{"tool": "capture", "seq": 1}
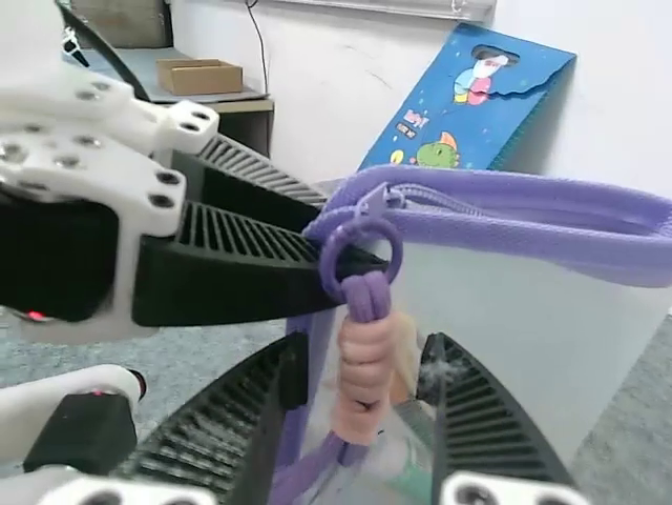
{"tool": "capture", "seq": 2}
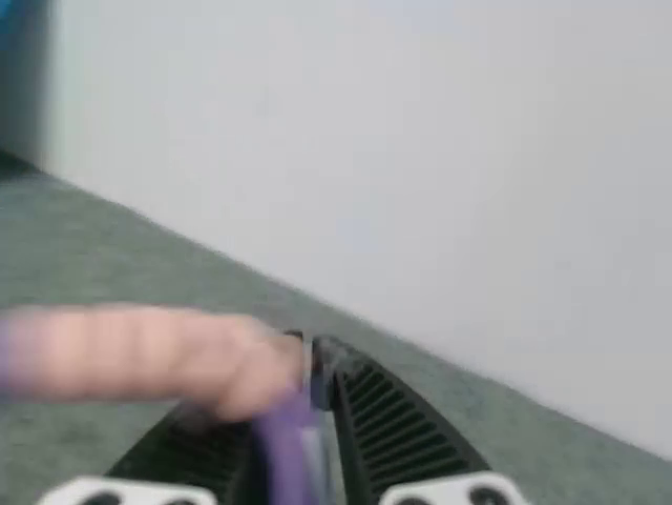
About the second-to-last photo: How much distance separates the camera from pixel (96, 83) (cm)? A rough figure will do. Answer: 12 centimeters
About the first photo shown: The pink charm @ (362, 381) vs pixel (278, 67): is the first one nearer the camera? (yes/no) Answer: yes
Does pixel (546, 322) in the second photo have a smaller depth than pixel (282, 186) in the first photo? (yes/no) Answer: no
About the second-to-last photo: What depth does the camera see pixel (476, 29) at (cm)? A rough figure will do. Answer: 62 centimeters
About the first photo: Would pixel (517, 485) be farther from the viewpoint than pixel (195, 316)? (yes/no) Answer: no
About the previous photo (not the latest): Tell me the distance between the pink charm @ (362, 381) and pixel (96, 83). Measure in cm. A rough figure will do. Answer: 10 centimeters
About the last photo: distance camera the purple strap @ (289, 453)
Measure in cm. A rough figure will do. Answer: 9 centimeters
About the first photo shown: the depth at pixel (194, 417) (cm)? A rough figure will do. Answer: 9 centimeters
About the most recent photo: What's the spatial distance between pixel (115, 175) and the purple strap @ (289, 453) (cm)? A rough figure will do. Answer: 44 centimeters
